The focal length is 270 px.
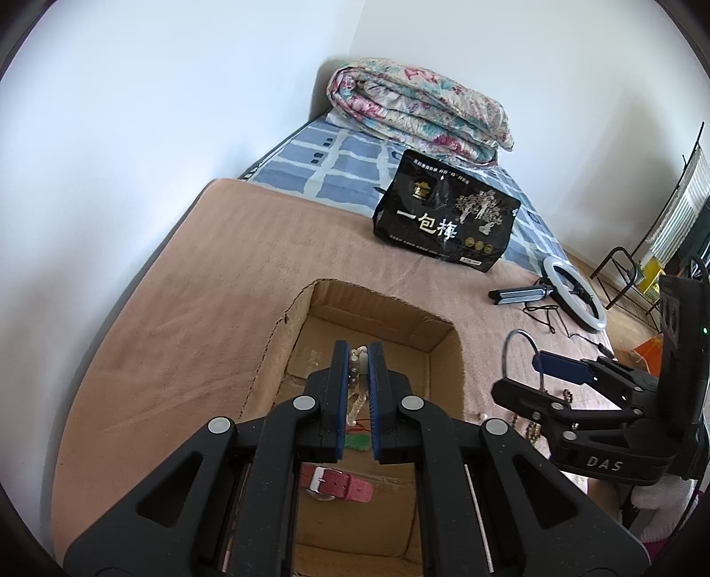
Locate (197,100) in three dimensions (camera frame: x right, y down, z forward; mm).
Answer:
(-219, -248, 270)

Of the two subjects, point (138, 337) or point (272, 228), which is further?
point (272, 228)

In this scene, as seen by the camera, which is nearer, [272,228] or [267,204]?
[272,228]

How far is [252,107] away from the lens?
0.442m

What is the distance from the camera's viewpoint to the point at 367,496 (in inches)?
6.06

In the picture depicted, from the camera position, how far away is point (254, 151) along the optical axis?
54.9 centimetres

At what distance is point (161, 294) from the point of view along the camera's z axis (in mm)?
262

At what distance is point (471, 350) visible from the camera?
34.0 cm

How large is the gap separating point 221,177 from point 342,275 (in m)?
0.306

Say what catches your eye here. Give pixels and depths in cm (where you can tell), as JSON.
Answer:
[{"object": "pink strap", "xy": [336, 484], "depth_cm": 14.7}, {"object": "red cord", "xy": [356, 441]}]

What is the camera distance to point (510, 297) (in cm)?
42.2

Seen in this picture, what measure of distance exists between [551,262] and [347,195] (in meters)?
0.543

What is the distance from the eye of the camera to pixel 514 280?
48.6 cm

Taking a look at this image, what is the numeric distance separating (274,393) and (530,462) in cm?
22.2

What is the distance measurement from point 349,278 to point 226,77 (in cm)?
37.5

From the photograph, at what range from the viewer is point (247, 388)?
0.756 ft

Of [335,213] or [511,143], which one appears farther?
[511,143]

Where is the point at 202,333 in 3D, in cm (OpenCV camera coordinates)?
(-16.2, 5.6, 25.2)
